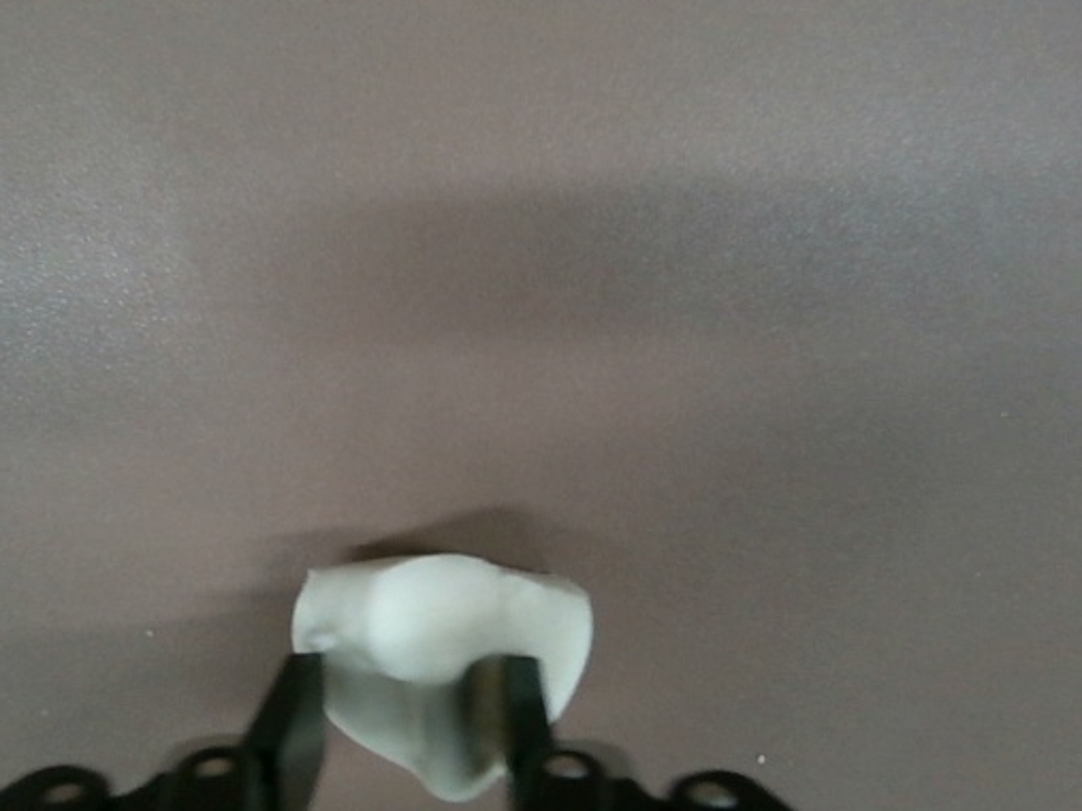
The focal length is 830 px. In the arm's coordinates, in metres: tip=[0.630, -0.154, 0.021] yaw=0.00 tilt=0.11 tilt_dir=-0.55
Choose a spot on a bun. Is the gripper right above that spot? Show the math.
Bun: pixel (447, 626)
Going straight down, the gripper lands at: (409, 733)
Offset right in the picture ≈ 0.007 m
Offset up in the picture ≈ 0.024 m
Picture right, in the arm's axes = (cos(yaw), sin(yaw)) = (cos(0.00), sin(0.00)) = (1.000, 0.000)
Picture up, in the arm's axes = (-sin(yaw), cos(yaw)) = (0.000, 1.000)
Move = offset right × picture right + offset up × picture up = 0.007 × (1.000, 0.000) + 0.024 × (0.000, 1.000) = (0.007, 0.024) m
Target = tip + move = (0.630, -0.154) + (0.007, 0.024) = (0.637, -0.130) m
Length of the move = √(0.007² + 0.024²) = 0.025 m
Lined up (within 0.02 m)? 0.025 ≥ 0.02, so no
